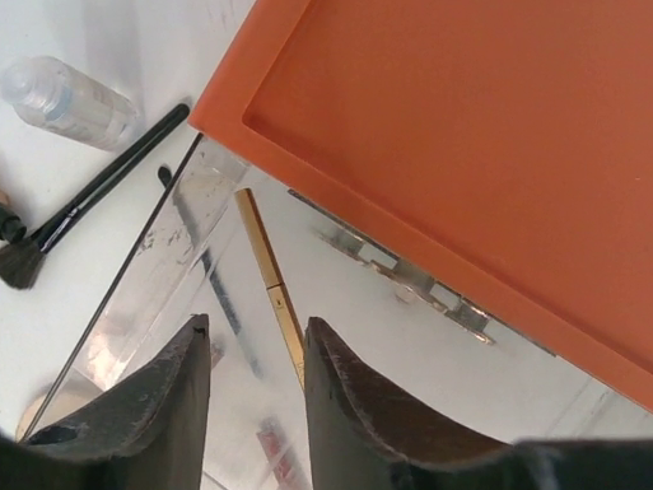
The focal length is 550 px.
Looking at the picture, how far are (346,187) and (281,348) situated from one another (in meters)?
0.239

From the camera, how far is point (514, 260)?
14.6 centimetres

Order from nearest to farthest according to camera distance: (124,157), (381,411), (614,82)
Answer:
(381,411) → (614,82) → (124,157)

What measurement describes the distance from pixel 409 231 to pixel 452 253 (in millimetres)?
12

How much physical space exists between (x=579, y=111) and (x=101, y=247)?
0.336m

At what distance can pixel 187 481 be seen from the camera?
0.090 meters

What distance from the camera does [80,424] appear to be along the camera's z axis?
74 millimetres

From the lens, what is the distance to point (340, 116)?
0.151 meters

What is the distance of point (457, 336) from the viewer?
1.173 ft

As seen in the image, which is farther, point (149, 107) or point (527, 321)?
point (149, 107)

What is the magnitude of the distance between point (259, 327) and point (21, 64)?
21.5 cm

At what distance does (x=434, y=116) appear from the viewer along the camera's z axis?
5.82 inches

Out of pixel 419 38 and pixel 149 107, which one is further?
pixel 149 107

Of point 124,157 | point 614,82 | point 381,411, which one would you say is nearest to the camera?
point 381,411

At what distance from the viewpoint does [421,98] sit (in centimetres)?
14.8

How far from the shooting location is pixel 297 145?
0.501ft

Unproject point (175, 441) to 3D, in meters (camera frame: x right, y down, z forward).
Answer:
(-0.022, 0.029, 0.078)

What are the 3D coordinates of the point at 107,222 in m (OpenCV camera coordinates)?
(-0.161, -0.017, 0.388)

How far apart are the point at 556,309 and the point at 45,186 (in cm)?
37.3

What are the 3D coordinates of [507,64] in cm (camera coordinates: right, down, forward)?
(4.5, -4.5, 14.5)

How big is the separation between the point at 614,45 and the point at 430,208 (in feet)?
0.188

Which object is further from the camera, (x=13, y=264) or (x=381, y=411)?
(x=13, y=264)

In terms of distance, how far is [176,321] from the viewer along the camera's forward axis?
1.245 feet
